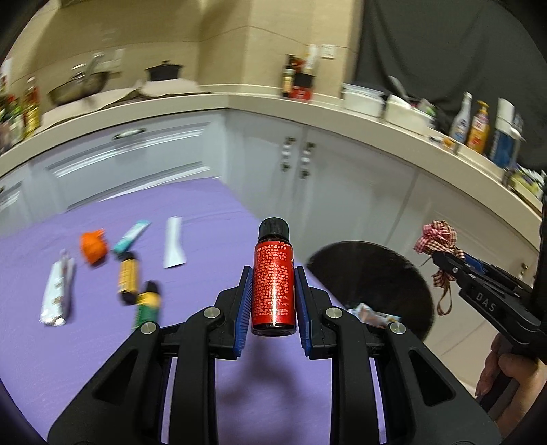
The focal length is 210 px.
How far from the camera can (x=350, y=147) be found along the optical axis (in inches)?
20.29

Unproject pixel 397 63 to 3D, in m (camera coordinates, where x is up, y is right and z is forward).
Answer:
(0.806, 0.626, 0.714)

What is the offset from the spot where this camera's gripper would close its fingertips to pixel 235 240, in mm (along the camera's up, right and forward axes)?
(8, -56, 167)

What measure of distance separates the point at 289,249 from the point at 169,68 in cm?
104.6

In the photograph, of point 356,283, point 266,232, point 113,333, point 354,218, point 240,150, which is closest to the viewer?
point 266,232

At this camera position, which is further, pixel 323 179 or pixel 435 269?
pixel 323 179

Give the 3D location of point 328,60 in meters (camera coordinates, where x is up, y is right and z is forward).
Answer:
(0.907, 0.300, 0.907)

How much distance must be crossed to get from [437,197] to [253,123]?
651mm

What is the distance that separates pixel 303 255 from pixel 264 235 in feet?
2.299

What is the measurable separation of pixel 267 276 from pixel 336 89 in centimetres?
118.9

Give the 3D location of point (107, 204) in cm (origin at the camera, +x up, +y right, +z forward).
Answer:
(3.6, -34.0, 32.9)

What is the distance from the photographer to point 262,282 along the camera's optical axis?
0.348 feet

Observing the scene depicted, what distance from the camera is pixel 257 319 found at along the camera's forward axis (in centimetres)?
9.4

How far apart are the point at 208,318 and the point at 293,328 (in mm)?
44

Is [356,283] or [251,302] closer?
[251,302]

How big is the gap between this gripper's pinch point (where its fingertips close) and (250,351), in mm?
100

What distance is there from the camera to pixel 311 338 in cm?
6.6

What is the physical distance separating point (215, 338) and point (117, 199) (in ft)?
1.380

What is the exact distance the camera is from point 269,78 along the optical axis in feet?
2.988

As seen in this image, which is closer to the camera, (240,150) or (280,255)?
(280,255)

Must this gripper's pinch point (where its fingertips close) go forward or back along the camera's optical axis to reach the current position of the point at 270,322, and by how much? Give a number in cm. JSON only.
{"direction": "back", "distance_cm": 4.0}

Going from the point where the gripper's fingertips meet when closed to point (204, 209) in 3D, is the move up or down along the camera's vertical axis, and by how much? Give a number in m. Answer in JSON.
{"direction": "up", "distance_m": 0.056}

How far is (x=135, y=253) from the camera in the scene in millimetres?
230

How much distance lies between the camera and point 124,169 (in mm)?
596

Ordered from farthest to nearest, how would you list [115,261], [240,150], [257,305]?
[240,150], [115,261], [257,305]

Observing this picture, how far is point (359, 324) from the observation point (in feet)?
0.224

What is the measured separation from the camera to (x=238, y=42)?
0.738 meters
